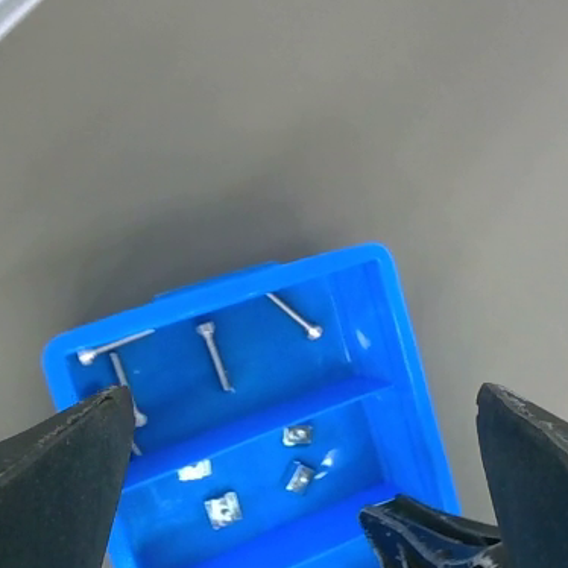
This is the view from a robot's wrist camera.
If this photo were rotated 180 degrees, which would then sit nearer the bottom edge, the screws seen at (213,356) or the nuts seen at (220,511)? The screws.
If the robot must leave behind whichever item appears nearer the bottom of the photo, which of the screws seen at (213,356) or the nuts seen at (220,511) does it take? The screws.
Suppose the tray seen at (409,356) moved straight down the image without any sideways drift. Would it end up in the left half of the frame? No.
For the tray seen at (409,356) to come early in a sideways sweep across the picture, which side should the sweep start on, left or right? Right.
